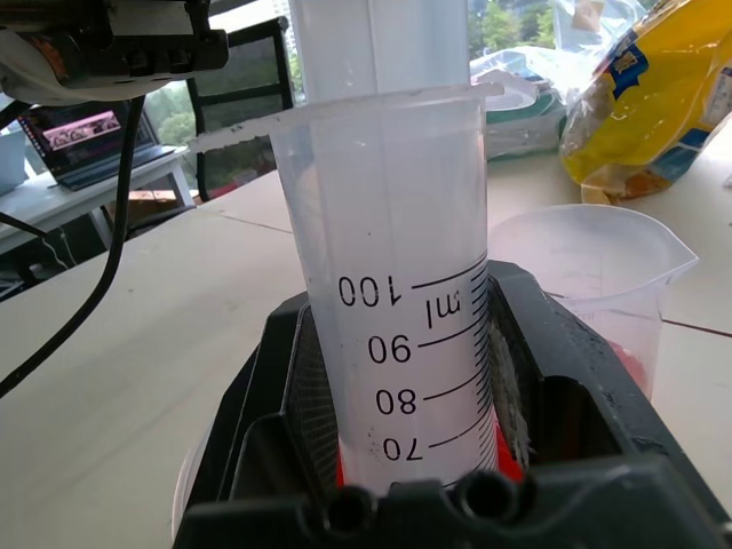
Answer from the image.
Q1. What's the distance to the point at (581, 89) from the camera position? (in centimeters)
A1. I'd estimate 45.0 centimeters.

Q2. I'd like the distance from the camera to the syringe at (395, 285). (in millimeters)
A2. It's 69 millimeters away.

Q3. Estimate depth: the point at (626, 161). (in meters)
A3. The point at (626, 161) sits about 0.359 meters away.

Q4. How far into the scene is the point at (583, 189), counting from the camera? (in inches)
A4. That's 14.9 inches.

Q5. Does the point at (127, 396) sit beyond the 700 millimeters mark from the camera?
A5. No.

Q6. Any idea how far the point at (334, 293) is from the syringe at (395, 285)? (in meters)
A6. Best guess: 0.010 meters.

